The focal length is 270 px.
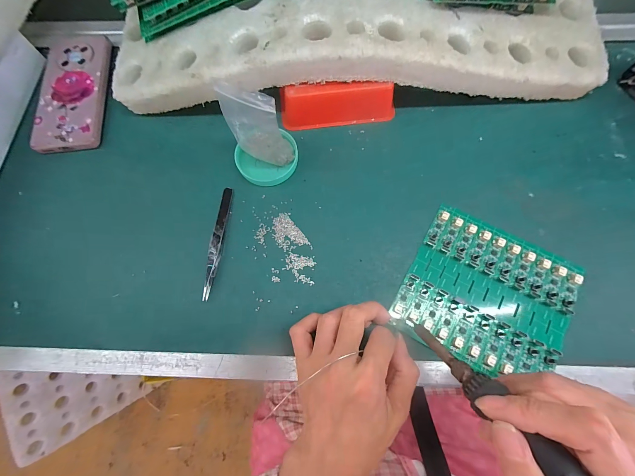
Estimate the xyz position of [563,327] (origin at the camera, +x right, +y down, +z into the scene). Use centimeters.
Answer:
(21.5, 7.8, 23.4)

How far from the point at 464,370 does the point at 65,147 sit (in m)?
0.442

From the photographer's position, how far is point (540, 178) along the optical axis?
0.280 metres

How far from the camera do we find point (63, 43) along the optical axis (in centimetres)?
33.3

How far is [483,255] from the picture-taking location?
0.256m

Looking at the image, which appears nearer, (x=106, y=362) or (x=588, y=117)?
(x=106, y=362)

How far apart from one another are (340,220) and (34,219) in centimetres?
32.1

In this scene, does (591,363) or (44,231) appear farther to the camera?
(44,231)

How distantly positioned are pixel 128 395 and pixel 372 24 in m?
1.067

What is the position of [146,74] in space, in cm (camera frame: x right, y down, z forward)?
(-18.4, -17.6, 28.9)

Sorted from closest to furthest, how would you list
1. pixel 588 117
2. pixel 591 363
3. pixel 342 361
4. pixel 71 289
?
1. pixel 342 361
2. pixel 591 363
3. pixel 71 289
4. pixel 588 117

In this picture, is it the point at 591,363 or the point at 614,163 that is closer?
the point at 591,363

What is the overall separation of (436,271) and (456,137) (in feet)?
0.512

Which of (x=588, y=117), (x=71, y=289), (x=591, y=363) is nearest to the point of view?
(x=591, y=363)

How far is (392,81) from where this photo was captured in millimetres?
273

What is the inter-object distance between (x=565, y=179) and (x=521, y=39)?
0.155 meters

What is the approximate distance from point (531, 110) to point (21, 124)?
588 mm

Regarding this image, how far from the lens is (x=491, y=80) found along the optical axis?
0.273m

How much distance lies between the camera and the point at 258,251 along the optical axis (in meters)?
0.268

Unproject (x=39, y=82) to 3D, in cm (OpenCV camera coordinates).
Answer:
(-34.0, -18.9, 32.8)

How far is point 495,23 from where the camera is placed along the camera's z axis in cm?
28.0

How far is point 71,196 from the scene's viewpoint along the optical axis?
0.943 ft

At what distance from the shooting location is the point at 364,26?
9.90 inches
